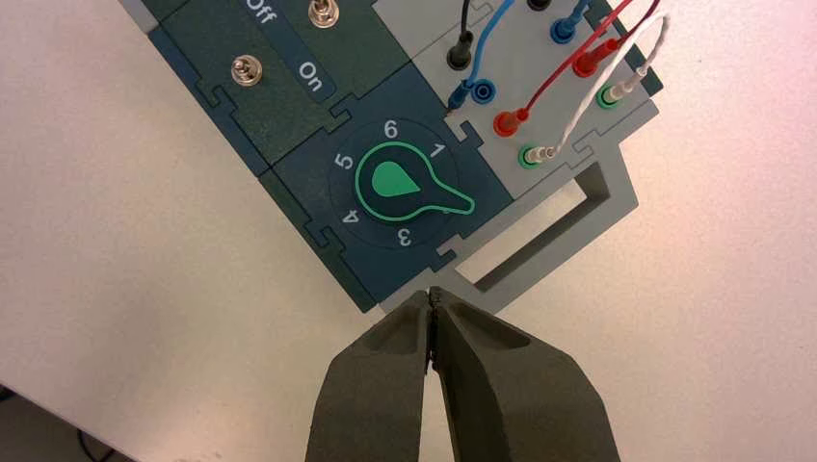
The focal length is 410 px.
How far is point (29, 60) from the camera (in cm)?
30.6
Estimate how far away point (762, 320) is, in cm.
32.2
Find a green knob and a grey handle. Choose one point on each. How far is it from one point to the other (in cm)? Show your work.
Green knob: pixel (398, 185), depth ≈ 21.3 cm
Grey handle: pixel (560, 229), depth ≈ 24.9 cm
Difference across the image ≈ 10.1 cm
Depth difference = 24.9 - 21.3 = 3.6 cm
Total distance = √(difference across the image² + depth difference²) = √(10.1² + 3.6²) = 10.7 cm
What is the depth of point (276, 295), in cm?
32.2
